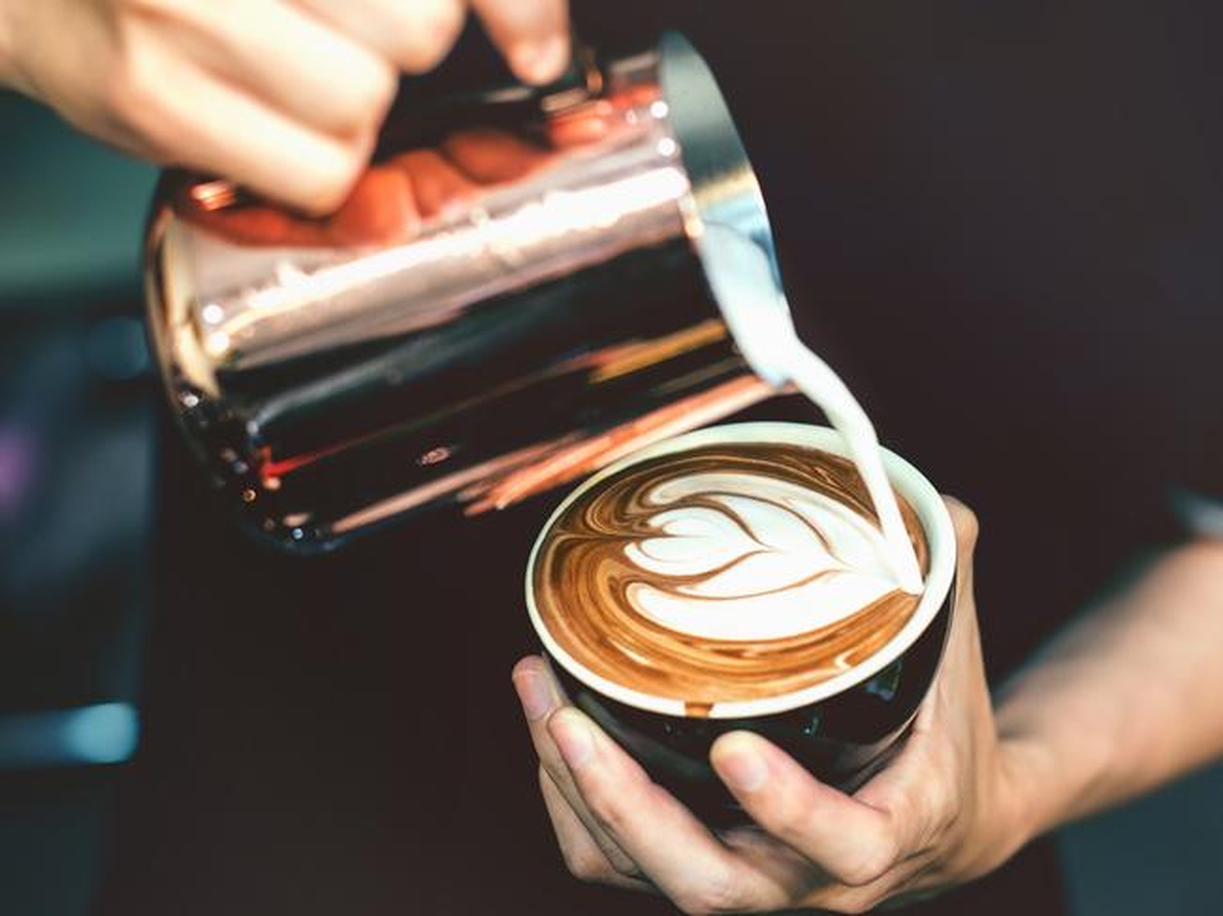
Of the two, the spot at pixel column 1186, row 606 and the spot at pixel column 384, row 354, which one is farther back?
Answer: It would be the spot at pixel column 1186, row 606.
Does the stainless steel milk pitcher at column 469, row 305 lie beyond 600 mm of the camera?
Answer: no
Q: distance between the stainless steel milk pitcher at column 469, row 305 and the coffee cup at column 787, row 717? (in mm)
Answer: They're about 109 mm apart.
Say which is nearer to the lens: the spot at pixel column 1111, row 693 or the spot at pixel column 580, row 213.
Answer: the spot at pixel column 580, row 213
